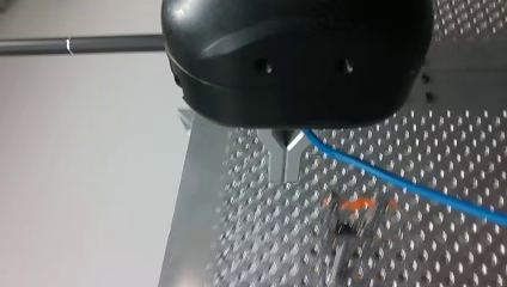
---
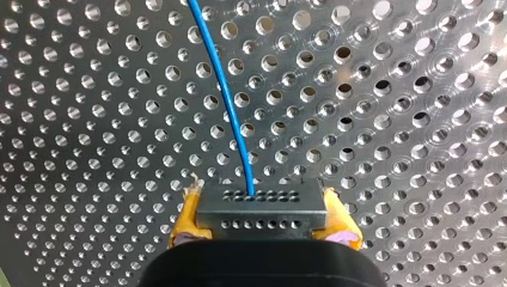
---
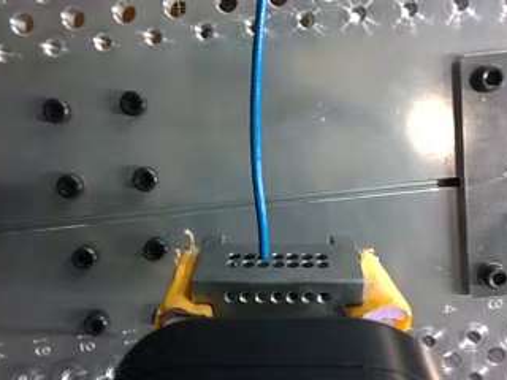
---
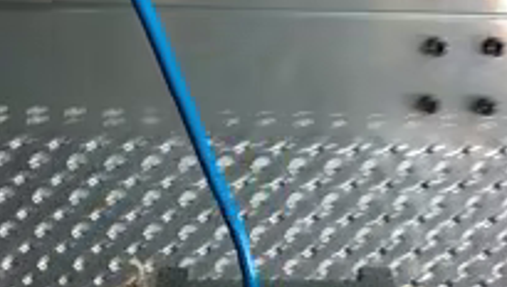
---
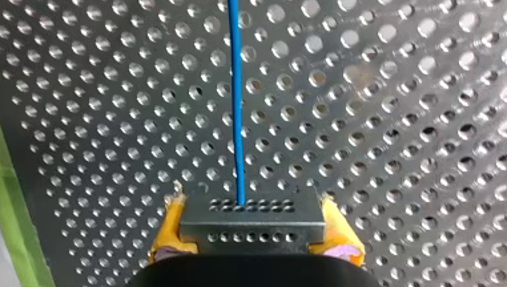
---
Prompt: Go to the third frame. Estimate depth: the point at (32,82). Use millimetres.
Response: 195

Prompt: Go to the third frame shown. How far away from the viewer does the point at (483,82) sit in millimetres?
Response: 185

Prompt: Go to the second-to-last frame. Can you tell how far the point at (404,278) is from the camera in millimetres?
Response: 424

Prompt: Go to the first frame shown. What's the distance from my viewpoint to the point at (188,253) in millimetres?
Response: 371

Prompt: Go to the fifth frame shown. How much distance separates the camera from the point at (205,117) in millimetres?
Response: 272

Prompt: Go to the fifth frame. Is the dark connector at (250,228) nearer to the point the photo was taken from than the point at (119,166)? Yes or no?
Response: Yes

